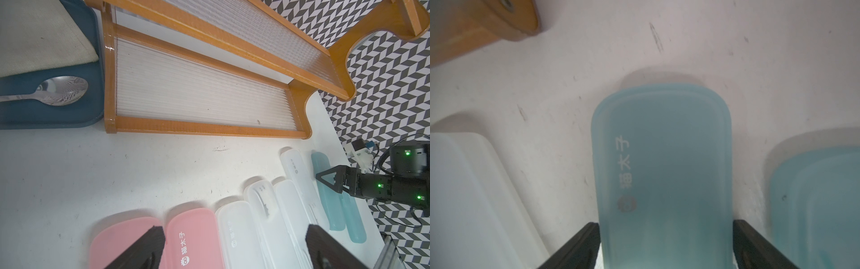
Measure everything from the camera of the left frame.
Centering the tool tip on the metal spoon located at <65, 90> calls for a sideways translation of 20.8 centimeters to the left.
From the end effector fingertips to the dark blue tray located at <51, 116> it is 25.4 centimeters.
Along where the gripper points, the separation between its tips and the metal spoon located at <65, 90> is 14.0 centimeters.
